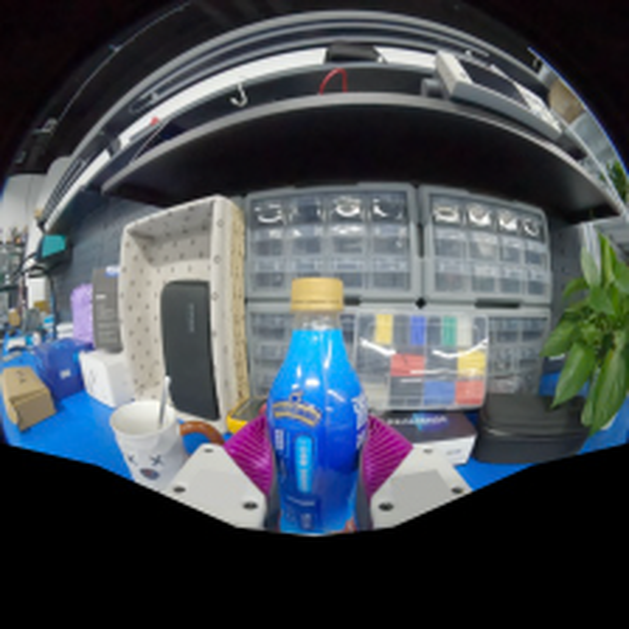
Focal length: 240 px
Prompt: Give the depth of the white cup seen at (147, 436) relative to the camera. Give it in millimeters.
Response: 155 millimeters from the camera.

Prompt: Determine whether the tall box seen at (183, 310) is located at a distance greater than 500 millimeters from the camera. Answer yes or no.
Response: No

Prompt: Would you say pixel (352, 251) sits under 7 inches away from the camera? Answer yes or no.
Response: No

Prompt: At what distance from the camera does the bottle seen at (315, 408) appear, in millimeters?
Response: The camera is 96 millimeters from the bottle seen at (315, 408).

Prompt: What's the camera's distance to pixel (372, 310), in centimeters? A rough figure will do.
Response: About 32 centimeters.

